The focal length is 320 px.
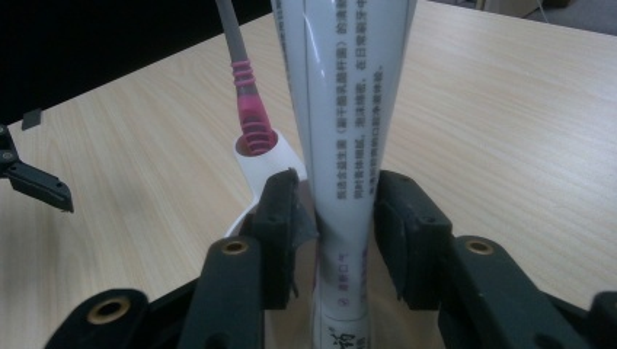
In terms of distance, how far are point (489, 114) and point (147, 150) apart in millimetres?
323

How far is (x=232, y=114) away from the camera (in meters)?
0.336

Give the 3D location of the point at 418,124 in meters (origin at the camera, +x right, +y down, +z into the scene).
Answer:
(0.097, -0.044, 0.279)

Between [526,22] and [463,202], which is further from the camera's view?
[526,22]

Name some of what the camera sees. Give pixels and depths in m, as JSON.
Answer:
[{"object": "toothbrush", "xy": [248, 102], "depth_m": 0.134}, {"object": "tube", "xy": [342, 109], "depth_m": 0.064}]

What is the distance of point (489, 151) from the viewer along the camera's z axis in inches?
9.61

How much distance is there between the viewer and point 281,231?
0.232 ft

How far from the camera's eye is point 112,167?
30.5cm

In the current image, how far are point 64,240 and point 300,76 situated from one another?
27.8cm

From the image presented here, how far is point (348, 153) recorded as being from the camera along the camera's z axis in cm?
6.8

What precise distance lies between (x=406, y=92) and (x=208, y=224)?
0.734 feet

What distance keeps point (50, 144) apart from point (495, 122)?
45.7 cm

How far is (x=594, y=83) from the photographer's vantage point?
0.281 metres

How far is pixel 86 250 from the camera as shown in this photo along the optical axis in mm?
240

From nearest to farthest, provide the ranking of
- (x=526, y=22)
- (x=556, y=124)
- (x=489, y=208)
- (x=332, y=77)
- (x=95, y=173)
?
(x=332, y=77), (x=489, y=208), (x=556, y=124), (x=95, y=173), (x=526, y=22)

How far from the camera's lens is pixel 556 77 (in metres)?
0.295

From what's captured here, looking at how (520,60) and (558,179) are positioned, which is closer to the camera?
(558,179)

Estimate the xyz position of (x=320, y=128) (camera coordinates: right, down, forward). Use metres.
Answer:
(0.003, -0.010, 0.067)
